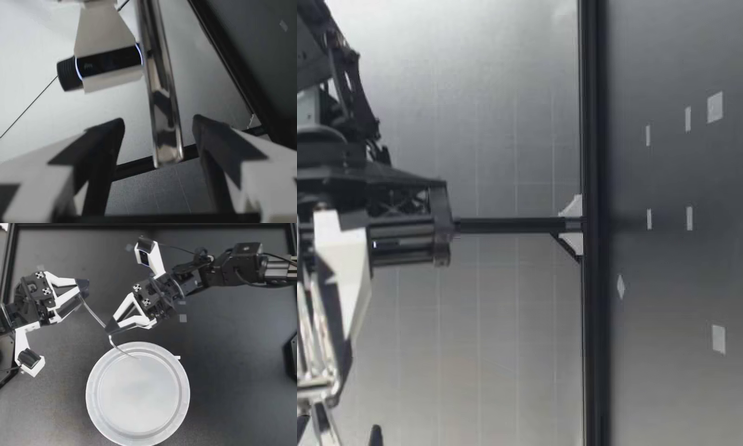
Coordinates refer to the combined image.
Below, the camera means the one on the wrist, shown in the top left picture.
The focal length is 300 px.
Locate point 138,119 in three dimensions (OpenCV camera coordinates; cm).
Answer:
(-4.3, 2.1, 66.9)

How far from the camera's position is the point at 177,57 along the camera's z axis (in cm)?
73.2

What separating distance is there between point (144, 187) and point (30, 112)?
0.34m

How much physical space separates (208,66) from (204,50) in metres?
0.04

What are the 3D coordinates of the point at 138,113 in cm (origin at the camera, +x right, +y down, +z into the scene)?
(-4.5, 0.9, 67.5)

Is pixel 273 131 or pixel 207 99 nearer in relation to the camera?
pixel 273 131

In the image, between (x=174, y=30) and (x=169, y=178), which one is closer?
(x=169, y=178)

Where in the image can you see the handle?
(160, 106)

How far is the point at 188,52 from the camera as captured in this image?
0.73 meters

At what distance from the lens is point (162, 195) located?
0.57 metres

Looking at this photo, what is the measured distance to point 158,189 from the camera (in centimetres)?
57.9

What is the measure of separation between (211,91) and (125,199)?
30.6cm

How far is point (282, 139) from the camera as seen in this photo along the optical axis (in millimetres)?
530

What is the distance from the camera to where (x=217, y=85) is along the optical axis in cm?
68.7

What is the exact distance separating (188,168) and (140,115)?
165 millimetres

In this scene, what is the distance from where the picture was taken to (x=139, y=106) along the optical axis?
681mm

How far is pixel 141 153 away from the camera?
2.082ft
